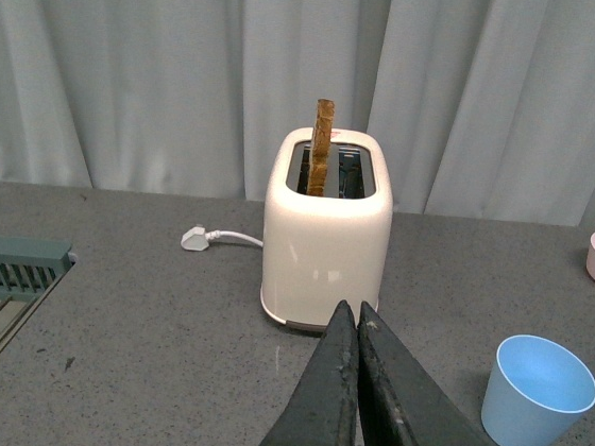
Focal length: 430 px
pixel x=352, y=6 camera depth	22.3 inches
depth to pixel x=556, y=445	14.5 inches
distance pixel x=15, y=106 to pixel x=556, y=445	33.8 inches
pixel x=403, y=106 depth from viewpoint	24.4 inches
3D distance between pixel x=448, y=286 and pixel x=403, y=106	10.5 inches
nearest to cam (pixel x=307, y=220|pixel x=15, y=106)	pixel x=307, y=220
